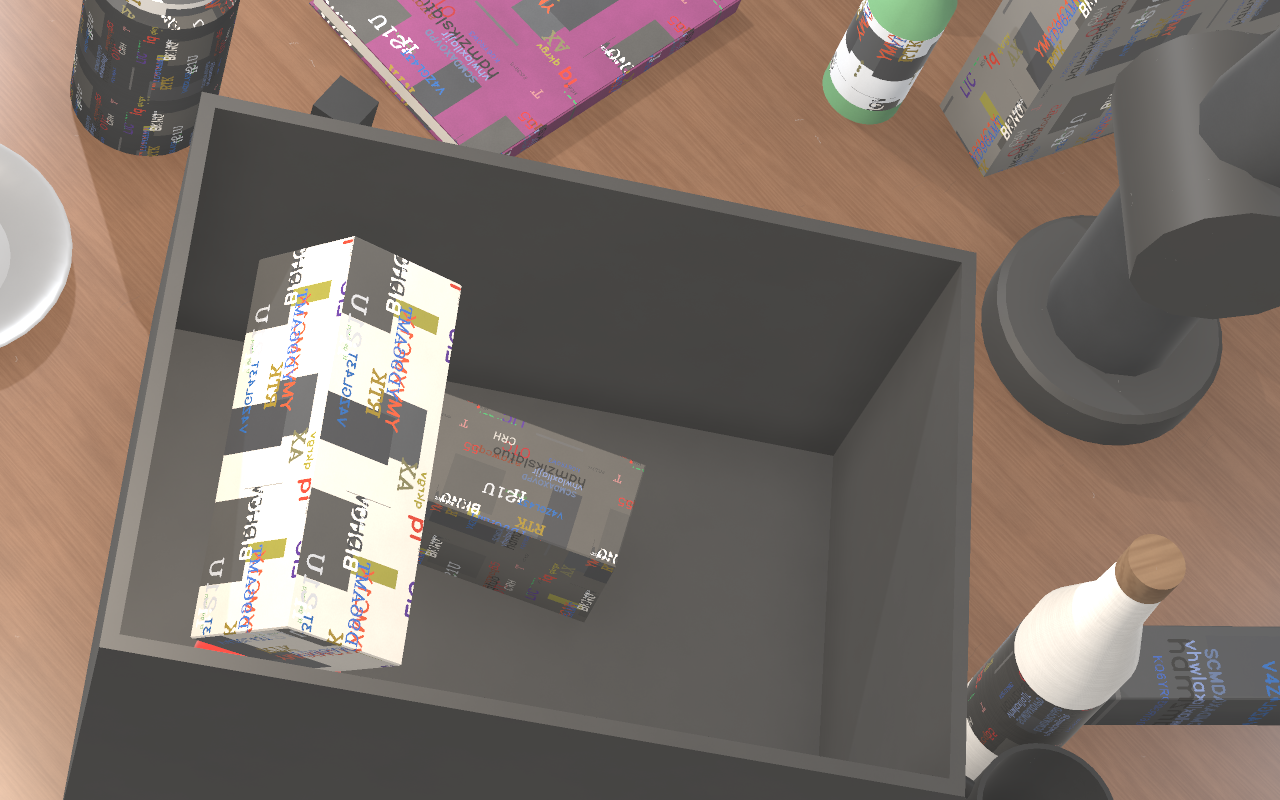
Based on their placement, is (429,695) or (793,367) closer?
(429,695)

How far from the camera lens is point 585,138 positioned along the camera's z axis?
69.08 inches

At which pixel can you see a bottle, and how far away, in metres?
(1068,655), 1.488 metres

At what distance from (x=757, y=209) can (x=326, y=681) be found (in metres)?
0.348

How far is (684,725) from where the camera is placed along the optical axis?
1584 mm

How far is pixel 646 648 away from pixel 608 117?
347mm

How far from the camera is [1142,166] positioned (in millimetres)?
1590

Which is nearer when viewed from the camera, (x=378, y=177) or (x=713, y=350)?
(x=378, y=177)

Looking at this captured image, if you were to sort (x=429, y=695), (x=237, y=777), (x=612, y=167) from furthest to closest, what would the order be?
(x=612, y=167) > (x=237, y=777) > (x=429, y=695)

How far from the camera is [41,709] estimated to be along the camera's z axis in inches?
59.08

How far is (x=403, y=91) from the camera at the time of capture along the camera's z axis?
1.729 meters

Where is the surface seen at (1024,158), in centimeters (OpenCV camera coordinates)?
(23.7, -14.9, 182.0)

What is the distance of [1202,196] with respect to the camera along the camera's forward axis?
155.1 centimetres

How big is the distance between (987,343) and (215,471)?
469 mm

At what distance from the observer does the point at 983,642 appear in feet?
5.440

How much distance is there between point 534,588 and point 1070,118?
1.554 feet

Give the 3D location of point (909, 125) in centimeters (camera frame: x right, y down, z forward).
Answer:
(16.6, -17.0, 182.1)

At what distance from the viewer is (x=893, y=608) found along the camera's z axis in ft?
4.945
